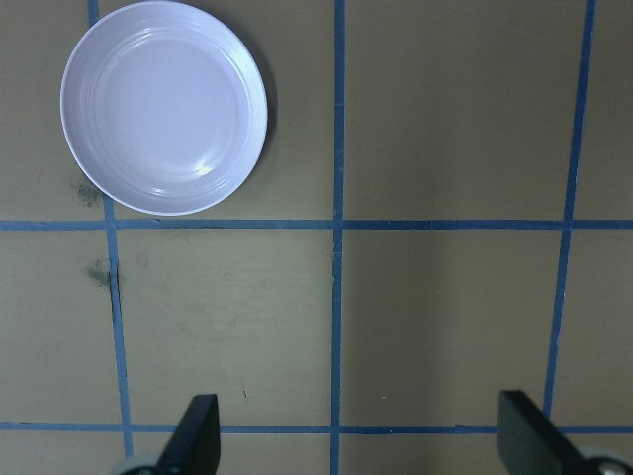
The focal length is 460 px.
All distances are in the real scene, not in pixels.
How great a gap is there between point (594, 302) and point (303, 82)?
38.6 centimetres

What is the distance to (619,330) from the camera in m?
0.50

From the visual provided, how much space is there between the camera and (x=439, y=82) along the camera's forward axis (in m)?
0.45

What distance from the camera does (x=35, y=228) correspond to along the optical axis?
48.2cm

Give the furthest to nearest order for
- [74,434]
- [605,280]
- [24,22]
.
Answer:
1. [74,434]
2. [605,280]
3. [24,22]

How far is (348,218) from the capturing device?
477 mm

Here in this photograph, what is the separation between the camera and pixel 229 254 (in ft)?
1.59

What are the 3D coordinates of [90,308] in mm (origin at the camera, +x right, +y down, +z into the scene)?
(-252, 80, 498)

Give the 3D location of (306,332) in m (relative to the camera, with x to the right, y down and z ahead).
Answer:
(-0.017, 0.108, 0.501)

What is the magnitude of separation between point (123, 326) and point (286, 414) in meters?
0.21

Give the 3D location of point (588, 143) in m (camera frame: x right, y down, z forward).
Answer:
(0.269, -0.092, 0.460)

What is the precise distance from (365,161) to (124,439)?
1.373 ft

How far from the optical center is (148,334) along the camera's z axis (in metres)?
0.50

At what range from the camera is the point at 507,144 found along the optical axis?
0.46 metres

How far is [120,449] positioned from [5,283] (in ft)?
0.75

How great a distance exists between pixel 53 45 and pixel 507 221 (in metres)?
0.49

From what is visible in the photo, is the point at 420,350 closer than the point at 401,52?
No

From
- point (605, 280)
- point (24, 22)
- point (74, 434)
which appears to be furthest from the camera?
point (74, 434)

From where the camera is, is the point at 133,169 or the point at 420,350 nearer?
the point at 133,169

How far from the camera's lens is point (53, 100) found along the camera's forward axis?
0.46 m

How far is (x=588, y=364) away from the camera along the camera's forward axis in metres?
0.51

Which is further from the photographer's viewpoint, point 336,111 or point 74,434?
point 74,434

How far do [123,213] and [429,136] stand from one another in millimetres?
326
